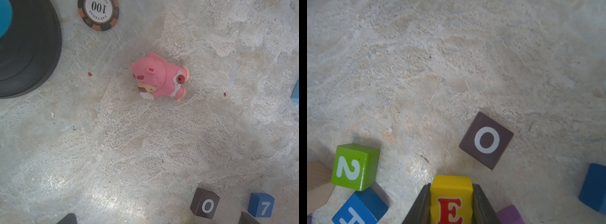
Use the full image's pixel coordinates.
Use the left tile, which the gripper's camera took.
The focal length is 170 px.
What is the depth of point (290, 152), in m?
0.262
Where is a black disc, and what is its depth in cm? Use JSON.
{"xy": [2, 62], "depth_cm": 14.3}
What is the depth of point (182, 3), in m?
0.191
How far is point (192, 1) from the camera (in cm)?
19.3
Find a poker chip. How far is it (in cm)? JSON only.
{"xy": [98, 8], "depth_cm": 16.8}
